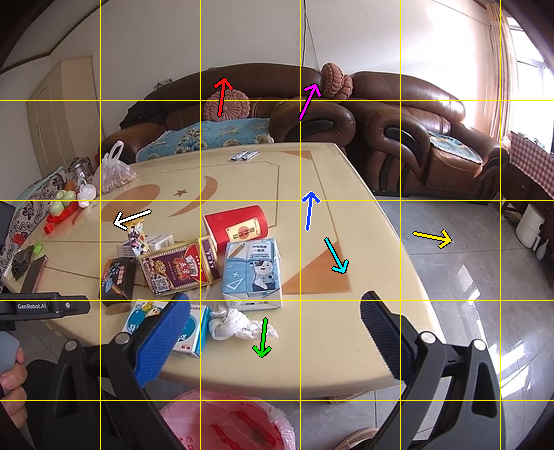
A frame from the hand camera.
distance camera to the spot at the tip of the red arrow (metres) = 1.389
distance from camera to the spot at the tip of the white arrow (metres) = 0.420
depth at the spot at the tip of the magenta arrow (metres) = 1.401
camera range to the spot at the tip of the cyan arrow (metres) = 0.283
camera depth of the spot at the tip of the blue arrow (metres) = 0.453
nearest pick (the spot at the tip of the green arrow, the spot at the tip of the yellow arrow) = spot at the tip of the green arrow
